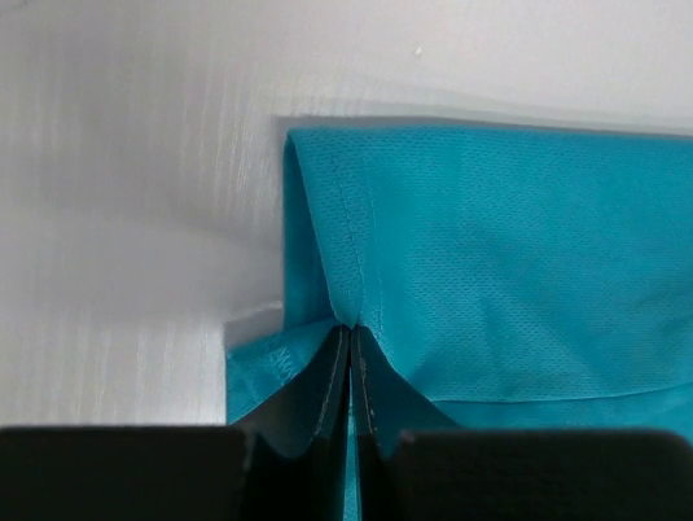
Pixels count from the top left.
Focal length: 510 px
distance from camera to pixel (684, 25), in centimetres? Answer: 16.6
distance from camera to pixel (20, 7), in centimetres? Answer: 12.2
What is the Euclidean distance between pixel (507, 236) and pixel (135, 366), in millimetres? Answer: 127
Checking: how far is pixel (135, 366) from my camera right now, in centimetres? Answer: 15.8
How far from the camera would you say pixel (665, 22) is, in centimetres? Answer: 16.4
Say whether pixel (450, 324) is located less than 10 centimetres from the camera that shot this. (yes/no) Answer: No.
